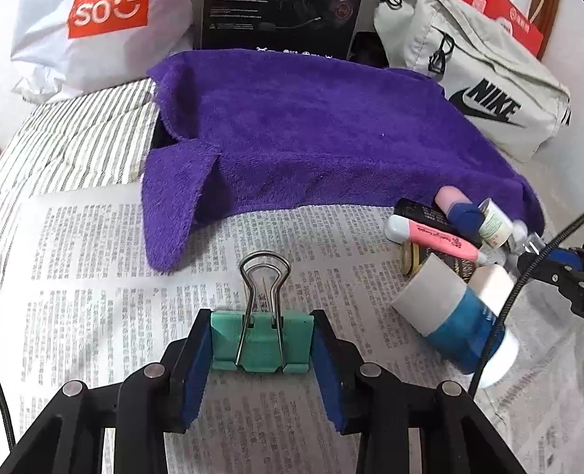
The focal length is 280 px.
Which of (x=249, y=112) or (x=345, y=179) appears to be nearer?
(x=345, y=179)

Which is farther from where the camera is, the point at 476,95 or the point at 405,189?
the point at 476,95

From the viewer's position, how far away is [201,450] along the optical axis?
8.5 centimetres

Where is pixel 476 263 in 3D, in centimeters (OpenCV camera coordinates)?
(13.2, 1.7, 16.9)

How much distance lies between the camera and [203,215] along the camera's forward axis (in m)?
0.148

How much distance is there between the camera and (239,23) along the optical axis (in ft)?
0.911

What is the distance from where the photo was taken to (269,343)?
10.5cm

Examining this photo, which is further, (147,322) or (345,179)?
(345,179)

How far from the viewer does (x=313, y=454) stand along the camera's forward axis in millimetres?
92

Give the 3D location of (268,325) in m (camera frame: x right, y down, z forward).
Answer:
(-0.009, 0.034, 0.105)

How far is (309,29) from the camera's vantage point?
12.01 inches

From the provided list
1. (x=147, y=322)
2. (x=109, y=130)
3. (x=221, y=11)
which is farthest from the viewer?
(x=221, y=11)

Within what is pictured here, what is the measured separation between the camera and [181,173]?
12.6cm

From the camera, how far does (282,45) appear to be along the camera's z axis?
1.044 ft

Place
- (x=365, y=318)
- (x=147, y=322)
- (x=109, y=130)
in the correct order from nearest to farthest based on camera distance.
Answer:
(x=147, y=322) < (x=365, y=318) < (x=109, y=130)

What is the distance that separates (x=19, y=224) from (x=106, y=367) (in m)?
0.122

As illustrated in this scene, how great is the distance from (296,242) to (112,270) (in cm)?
10.3

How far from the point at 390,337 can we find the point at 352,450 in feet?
0.201

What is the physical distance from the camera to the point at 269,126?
219 mm

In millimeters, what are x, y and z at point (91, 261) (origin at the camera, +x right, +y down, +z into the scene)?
(-107, 13, 123)

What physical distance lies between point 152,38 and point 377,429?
1.161ft

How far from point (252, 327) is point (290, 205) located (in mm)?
87

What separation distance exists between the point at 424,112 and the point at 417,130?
0.062 metres
